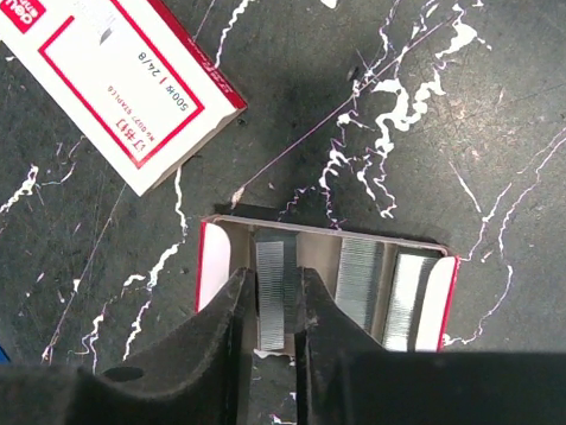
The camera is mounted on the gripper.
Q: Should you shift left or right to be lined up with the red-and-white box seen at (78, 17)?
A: Left
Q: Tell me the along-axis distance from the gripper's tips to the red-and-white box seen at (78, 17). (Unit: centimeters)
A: Roughly 4.7 centimeters
